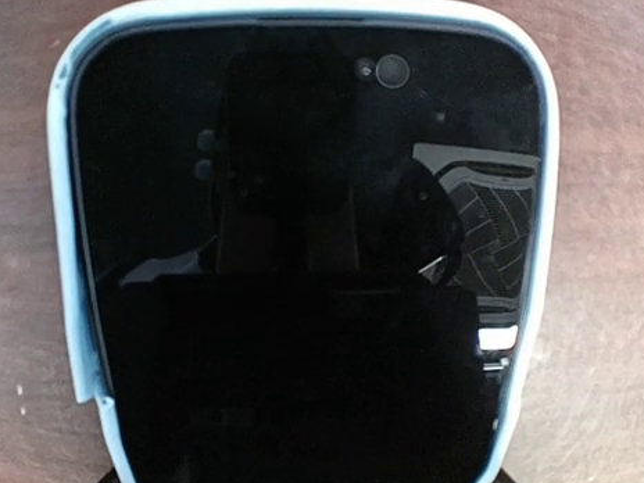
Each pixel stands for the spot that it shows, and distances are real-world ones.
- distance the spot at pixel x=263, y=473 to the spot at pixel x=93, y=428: 4.0 centimeters
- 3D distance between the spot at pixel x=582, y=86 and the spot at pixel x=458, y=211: 3.7 centimeters
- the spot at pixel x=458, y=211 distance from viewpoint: 7.1 centimeters
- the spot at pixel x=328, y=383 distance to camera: 7.4 centimeters
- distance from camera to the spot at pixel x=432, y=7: 6.3 centimeters
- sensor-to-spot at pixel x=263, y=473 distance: 7.7 centimeters
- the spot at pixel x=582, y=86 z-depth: 7.5 centimeters
